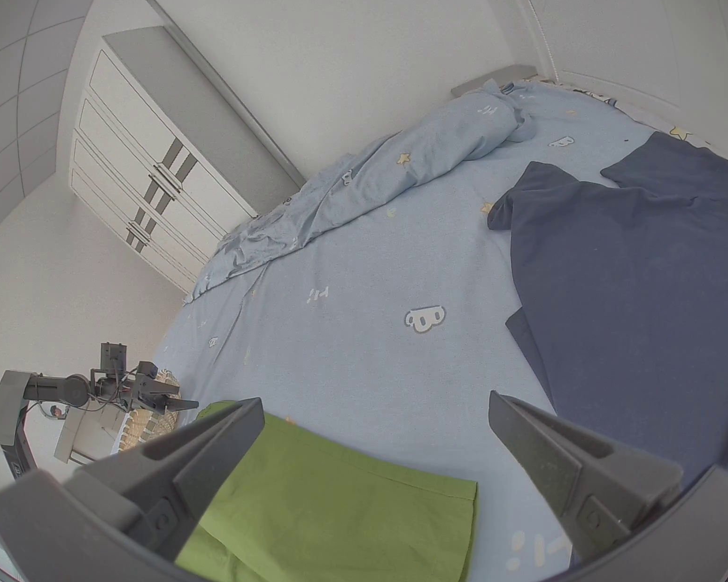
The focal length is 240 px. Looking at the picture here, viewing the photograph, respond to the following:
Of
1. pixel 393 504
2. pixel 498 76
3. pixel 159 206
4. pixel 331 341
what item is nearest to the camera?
pixel 393 504

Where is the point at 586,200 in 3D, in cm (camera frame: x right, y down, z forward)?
(26.4, -10.5, 21.1)

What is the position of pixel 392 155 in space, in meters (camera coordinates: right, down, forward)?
(0.068, -0.330, 0.539)

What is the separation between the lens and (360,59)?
990 mm

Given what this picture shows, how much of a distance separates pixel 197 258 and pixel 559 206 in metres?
2.150

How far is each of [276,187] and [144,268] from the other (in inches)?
67.18

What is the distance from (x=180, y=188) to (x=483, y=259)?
1.668 m

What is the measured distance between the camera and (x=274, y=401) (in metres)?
0.342

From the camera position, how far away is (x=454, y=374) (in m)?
0.227

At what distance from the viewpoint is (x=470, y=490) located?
139 mm

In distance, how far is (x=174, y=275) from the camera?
76.26 inches

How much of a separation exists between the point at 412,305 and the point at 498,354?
127mm

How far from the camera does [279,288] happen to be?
56.6 centimetres

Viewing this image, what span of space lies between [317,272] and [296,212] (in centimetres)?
30.5

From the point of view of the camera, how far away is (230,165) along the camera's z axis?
118.3cm

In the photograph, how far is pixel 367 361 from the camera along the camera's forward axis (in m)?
0.297

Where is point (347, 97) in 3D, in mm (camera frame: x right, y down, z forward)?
(-102, -1113, 1165)

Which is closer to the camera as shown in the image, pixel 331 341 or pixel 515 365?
pixel 515 365

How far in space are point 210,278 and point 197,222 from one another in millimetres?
721

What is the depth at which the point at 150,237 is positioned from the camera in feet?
5.170

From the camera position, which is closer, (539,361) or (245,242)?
(539,361)

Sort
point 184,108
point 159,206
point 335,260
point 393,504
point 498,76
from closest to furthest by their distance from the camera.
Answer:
point 393,504 → point 335,260 → point 498,76 → point 184,108 → point 159,206

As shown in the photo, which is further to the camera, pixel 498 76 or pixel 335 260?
pixel 498 76
